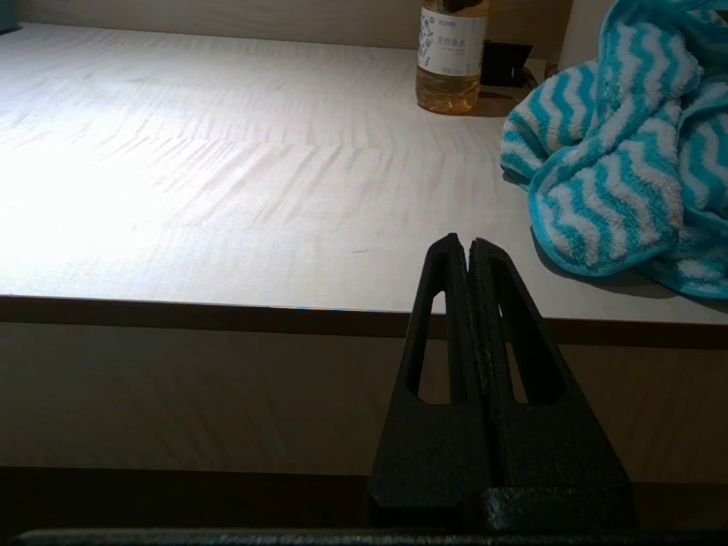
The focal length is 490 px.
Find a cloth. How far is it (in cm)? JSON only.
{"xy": [657, 180], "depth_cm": 27.8}
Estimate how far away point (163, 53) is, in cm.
59.4
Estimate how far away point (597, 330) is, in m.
0.281
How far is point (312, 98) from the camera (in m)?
0.509
